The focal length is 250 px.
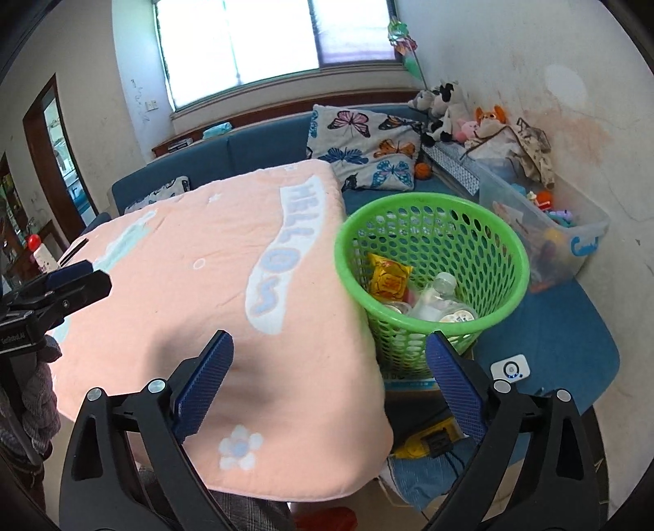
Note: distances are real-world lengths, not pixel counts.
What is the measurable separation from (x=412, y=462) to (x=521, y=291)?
1.206ft

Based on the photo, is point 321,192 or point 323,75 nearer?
point 321,192

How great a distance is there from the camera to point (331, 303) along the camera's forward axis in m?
0.28

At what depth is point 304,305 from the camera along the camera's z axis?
0.911 ft

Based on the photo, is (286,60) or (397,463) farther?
(286,60)

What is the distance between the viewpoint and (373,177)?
1.11m

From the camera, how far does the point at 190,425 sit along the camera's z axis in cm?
6.3

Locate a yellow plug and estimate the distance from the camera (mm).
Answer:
[429, 443], 302 mm

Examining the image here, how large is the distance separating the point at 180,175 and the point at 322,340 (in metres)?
1.55

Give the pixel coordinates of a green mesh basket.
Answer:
(433, 229)

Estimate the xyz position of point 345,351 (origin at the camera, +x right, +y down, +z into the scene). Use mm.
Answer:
(15, 84, 228)

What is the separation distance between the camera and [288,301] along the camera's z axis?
28.6cm

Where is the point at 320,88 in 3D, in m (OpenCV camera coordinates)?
(-0.072, -1.376, 1.637)

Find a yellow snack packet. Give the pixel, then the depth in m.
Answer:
(388, 278), 0.385 m

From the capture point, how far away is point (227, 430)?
6.89 inches

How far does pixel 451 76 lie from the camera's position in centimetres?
99.3

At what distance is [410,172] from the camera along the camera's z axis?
3.664 ft

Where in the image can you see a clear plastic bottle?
(433, 296)

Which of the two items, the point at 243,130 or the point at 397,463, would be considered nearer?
the point at 397,463

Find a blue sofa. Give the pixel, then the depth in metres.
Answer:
[254,151], 1.274 metres

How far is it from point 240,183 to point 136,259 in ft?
1.09

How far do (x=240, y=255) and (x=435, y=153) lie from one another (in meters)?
1.14
